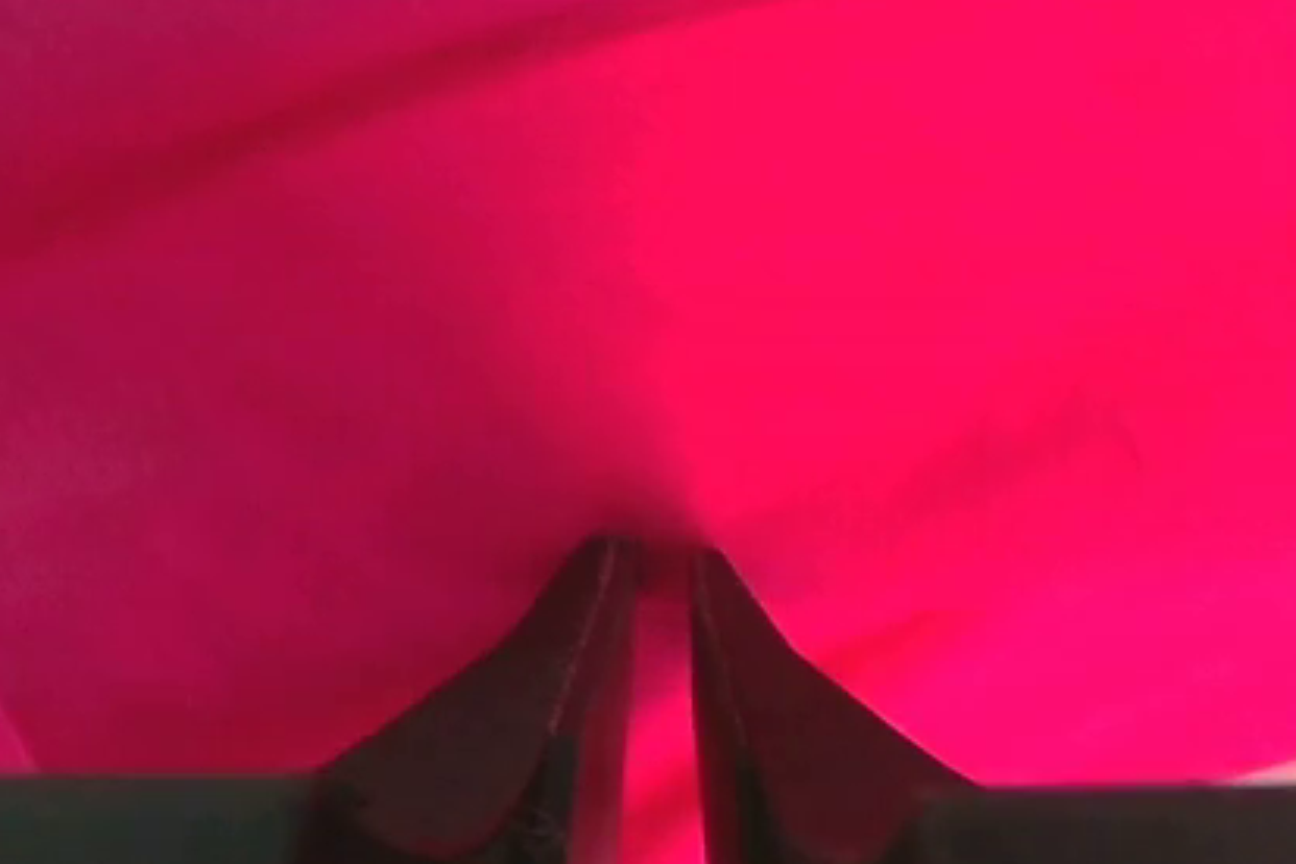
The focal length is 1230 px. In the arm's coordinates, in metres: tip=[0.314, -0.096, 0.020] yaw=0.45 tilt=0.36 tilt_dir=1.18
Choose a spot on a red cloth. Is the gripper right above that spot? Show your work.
Red cloth: at (1015, 151)
Where the gripper would land: (649, 569)
Error right in the image ≈ 0.040 m
Error up in the image ≈ 0.049 m
Image right, in the arm's axes = (cos(yaw), sin(yaw)) = (cos(0.45), sin(0.45)) = (0.900, 0.435)
Image up, in the arm's axes = (-sin(yaw), cos(yaw)) = (-0.435, 0.900)
Move = error right × image right + error up × image up = 0.040 × (0.900, 0.435) + 0.049 × (-0.435, 0.900) = (0.015, 0.061) m
Goal = tip + move = (0.314, -0.096) + (0.015, 0.061) = (0.329, -0.035) m
Length of the move = √(0.015² + 0.061²) = 0.063 m
Lined up (within 0.02 m)? 0.063 ≥ 0.02, so no
